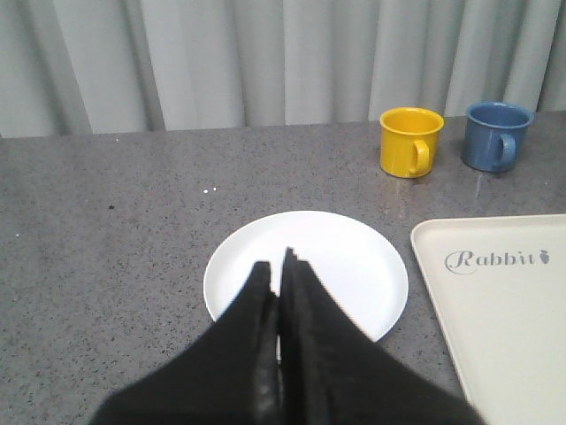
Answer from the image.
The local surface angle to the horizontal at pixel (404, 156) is 85°.
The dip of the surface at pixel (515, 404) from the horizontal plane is 2°.
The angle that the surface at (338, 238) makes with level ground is 35°.
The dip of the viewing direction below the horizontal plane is 37°.
